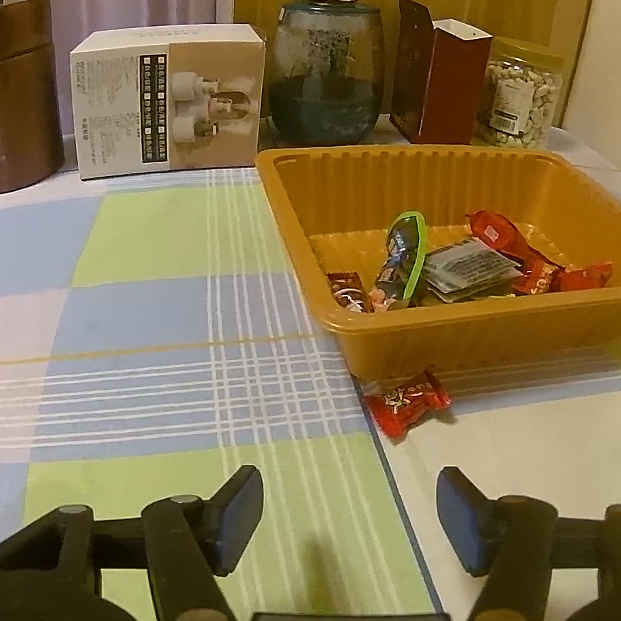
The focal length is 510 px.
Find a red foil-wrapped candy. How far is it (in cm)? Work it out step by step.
Position in the image: (408, 400)
Edges: (375, 422), (438, 381)
Size in the image = √((438 − 375)² + (422 − 381)²) = 75 px
Actual size ≈ 3.9 cm
Depth = focal length × actual size ÷ size in the image = 510 × 3.9 ÷ 75 = 26.5 cm
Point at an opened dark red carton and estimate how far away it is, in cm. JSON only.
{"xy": [437, 82], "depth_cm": 49.2}
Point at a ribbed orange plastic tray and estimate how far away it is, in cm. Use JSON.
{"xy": [475, 324], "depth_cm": 24.8}
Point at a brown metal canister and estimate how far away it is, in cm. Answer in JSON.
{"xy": [7, 95], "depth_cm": 35.7}
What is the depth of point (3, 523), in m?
0.19
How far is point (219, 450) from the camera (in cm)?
23.8
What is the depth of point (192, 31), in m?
0.42
